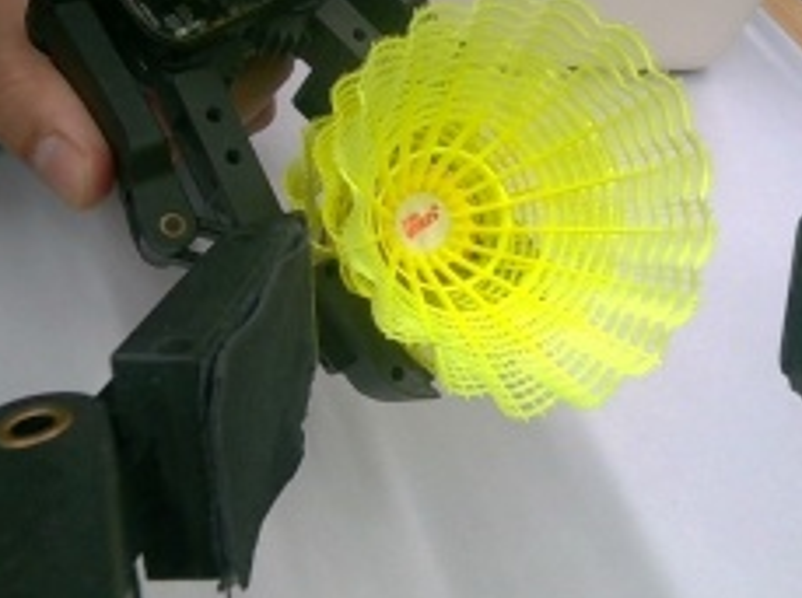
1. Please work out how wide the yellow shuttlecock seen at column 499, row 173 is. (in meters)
Around 0.069 m
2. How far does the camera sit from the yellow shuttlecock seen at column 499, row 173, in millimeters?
Around 167 mm
